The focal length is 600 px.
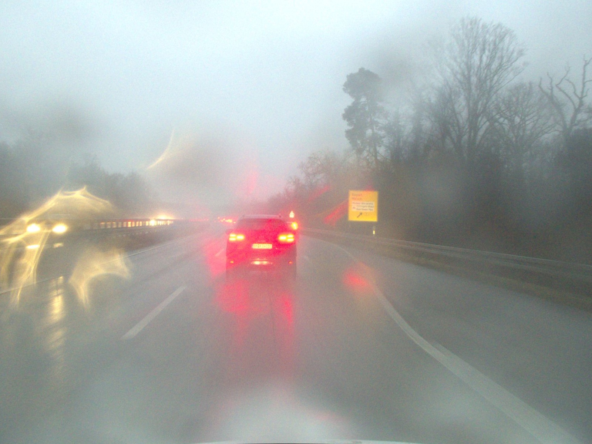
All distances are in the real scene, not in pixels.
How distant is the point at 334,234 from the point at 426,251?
22.9 ft

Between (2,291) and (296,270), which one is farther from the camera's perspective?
(296,270)

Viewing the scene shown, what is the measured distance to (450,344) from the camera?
7438 millimetres

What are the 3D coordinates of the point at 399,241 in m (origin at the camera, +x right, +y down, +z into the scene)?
(7.74, 1.37, 45.08)

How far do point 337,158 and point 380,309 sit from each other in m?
11.3

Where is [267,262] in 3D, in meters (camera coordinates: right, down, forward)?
(-0.67, 0.91, 14.06)

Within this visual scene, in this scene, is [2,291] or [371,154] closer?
[2,291]

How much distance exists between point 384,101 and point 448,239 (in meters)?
11.5

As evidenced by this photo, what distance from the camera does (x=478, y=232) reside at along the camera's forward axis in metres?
31.2

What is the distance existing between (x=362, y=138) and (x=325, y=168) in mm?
3491

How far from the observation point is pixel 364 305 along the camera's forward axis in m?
45.1

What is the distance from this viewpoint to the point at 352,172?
1784 inches

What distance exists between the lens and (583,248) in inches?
840

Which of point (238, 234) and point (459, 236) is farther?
point (459, 236)

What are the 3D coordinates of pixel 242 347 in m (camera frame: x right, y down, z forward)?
(-0.64, 1.42, 7.09)

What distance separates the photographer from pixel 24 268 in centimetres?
1635

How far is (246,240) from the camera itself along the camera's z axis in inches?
555

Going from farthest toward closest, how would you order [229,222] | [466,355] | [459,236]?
1. [459,236]
2. [229,222]
3. [466,355]

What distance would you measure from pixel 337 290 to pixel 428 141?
12.6m

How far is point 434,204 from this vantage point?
44785 mm

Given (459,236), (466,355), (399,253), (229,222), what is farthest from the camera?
(399,253)

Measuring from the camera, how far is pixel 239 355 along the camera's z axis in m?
6.68

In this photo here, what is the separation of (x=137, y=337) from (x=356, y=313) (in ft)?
125
